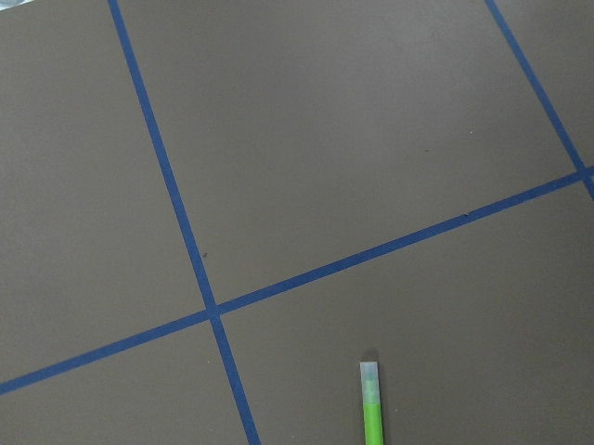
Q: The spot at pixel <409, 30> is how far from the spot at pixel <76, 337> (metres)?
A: 0.472
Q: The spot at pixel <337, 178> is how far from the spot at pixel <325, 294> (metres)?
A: 0.119
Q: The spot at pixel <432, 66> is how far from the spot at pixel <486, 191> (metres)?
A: 0.150
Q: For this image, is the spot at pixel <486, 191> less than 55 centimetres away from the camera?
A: yes
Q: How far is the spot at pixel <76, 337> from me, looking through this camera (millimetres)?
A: 406
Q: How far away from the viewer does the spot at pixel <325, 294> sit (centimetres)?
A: 41.6
